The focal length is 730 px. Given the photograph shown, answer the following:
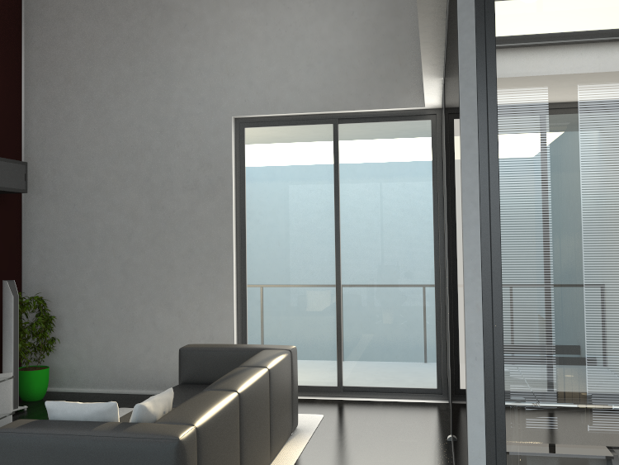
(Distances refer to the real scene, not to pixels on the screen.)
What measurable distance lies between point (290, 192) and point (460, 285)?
436cm

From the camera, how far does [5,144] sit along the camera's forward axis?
23.5 ft

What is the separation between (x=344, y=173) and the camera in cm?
702

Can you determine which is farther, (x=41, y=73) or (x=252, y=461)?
(x=41, y=73)

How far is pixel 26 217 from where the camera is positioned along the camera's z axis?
7.44 m

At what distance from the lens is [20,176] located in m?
6.88

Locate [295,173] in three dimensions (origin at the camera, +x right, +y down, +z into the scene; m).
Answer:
(-0.13, -0.57, 7.07)

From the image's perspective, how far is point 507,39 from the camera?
2.23m

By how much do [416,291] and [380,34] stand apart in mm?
2429

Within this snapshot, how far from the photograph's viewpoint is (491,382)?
223 centimetres

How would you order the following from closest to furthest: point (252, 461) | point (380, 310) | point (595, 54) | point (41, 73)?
point (595, 54), point (252, 461), point (380, 310), point (41, 73)

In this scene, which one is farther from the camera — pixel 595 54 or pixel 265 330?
pixel 265 330

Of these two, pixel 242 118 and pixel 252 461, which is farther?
pixel 242 118

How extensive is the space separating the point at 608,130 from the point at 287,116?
5.09m

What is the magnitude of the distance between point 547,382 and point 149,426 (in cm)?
186

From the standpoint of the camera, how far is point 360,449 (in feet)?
17.3

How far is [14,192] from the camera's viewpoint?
6.80 metres

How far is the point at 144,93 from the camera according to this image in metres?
7.23

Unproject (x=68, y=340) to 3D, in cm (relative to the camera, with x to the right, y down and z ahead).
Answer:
(-244, 109, 735)

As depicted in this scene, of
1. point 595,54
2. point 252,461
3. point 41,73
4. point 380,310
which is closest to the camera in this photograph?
point 595,54

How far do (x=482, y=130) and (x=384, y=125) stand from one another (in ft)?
15.7

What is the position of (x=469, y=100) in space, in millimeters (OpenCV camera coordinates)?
(489, -405, 2246)

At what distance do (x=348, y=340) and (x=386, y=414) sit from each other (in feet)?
2.98
